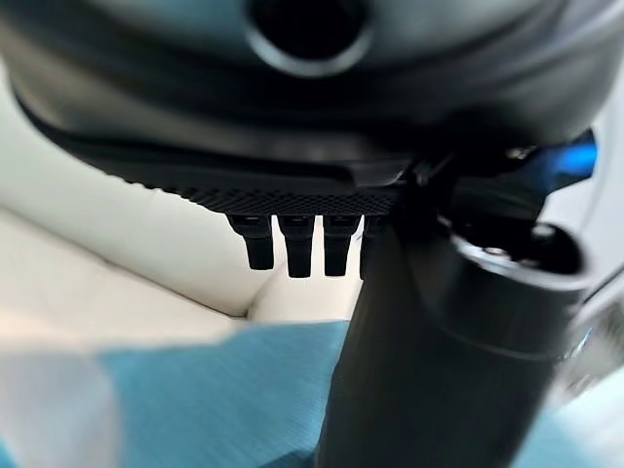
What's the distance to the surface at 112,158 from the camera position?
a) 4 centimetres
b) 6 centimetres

b

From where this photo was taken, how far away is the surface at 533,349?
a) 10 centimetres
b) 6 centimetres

b

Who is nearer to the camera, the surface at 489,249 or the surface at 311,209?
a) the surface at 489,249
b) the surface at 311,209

a

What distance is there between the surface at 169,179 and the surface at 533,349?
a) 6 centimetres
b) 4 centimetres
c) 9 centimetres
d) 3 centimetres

c

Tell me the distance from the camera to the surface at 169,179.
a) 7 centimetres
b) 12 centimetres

a

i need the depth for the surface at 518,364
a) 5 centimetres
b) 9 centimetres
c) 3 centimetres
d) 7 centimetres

d

